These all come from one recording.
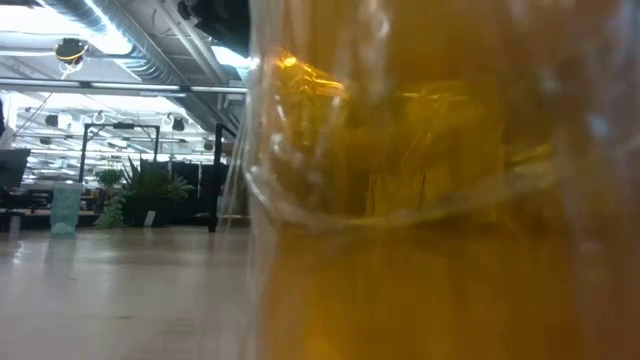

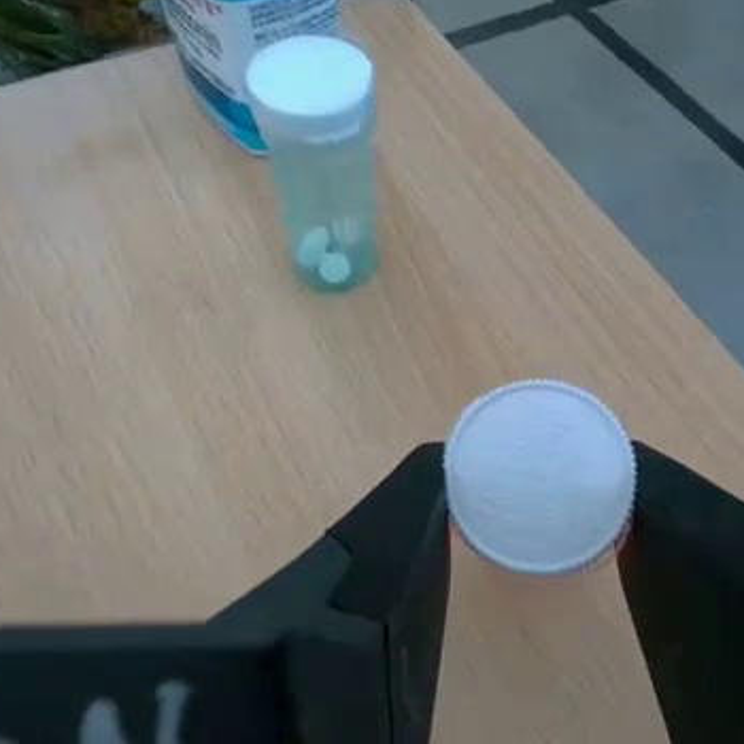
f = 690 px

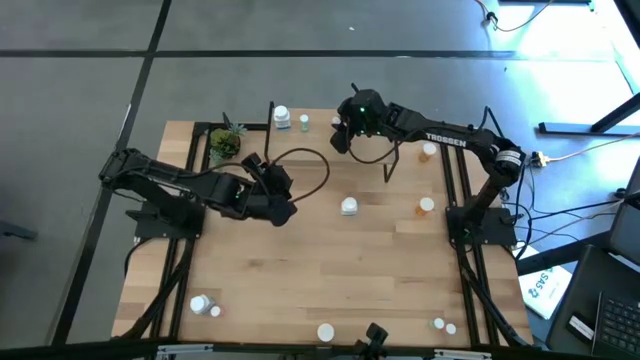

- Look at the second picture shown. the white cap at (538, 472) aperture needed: 2.5 cm.
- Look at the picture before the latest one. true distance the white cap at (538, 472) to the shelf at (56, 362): 13.8 cm.
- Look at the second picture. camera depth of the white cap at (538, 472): 9.2 cm.
